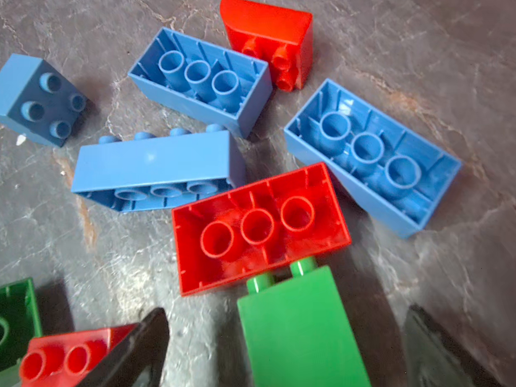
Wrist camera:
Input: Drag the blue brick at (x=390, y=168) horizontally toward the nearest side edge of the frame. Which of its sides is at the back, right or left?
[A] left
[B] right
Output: A
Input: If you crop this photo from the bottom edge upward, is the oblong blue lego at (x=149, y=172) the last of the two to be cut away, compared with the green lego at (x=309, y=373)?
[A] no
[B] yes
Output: B
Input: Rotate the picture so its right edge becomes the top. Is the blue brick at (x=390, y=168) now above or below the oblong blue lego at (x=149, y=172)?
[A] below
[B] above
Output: B
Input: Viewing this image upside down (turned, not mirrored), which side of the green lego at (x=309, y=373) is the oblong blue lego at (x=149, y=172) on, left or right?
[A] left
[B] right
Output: B
